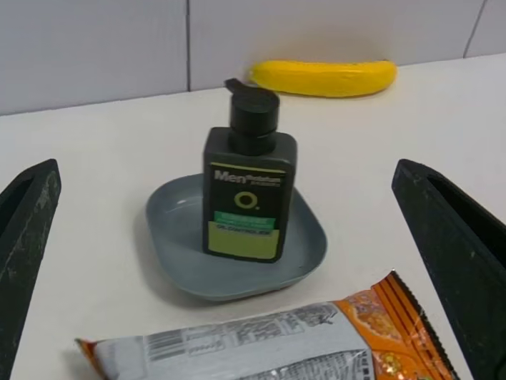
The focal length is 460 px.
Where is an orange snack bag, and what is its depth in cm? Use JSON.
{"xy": [326, 366], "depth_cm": 24.3}
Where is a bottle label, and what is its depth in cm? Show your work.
Pixel: (247, 187)
Endpoints: (206, 209), (279, 213)
Size in the image = sqrt((279 - 206)**2 + (213 - 209)**2) = 73 px
True size ~ 5.2 cm
Distance from the camera = focal length * true size / size in the image = 460 * 5.2 / 73 = 32.8 cm
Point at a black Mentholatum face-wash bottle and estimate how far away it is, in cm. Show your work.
Pixel: (250, 153)
Endpoints: (204, 165), (295, 175)
Size in the image = sqrt((295 - 204)**2 + (175 - 165)**2) = 92 px
True size ~ 6.1 cm
Distance from the camera = focal length * true size / size in the image = 460 * 6.1 / 92 = 30.5 cm
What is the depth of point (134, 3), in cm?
50.2
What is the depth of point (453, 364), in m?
0.29
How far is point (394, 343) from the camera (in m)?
0.26
